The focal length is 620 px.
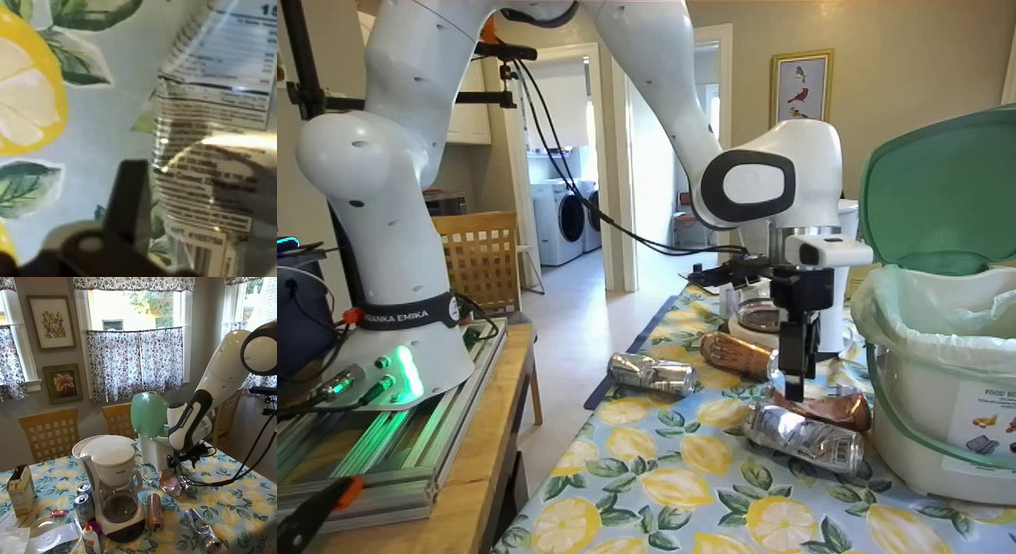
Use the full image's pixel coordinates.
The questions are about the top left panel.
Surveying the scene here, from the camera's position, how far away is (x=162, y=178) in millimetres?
233

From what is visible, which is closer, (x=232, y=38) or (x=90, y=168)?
(x=232, y=38)

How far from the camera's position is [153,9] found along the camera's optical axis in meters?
0.240

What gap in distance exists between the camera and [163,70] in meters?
0.216

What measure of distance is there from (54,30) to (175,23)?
5.1cm

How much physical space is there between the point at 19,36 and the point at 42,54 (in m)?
0.012

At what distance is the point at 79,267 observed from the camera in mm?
112

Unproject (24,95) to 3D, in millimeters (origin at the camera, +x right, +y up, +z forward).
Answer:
(-48, 19, 272)

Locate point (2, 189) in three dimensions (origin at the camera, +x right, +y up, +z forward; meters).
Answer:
(-0.063, -0.023, 0.298)

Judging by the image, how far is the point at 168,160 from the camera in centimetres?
23.0

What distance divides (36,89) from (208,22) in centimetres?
10.1

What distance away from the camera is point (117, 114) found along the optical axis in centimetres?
26.6

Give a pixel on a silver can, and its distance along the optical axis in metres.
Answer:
(266, 51), 0.194 metres

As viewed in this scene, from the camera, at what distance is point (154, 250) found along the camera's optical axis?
0.294m

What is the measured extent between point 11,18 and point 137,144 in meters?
0.074

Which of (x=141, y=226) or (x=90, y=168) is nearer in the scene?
(x=141, y=226)

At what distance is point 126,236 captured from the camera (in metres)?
0.127

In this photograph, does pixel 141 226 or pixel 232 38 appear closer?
pixel 141 226
